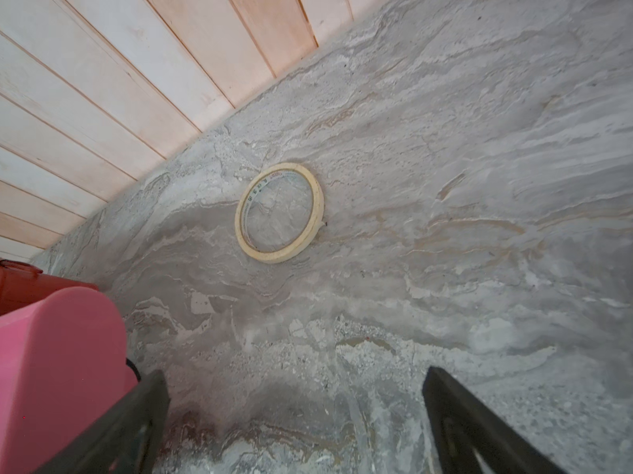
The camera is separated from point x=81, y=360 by 12.1 centimeters.
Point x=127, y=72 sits 30.9 centimeters from the camera.
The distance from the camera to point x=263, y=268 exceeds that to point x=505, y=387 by 9.2 centimeters.
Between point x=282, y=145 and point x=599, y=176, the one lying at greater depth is point x=282, y=145.
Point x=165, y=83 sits 32.9 centimeters from the camera.
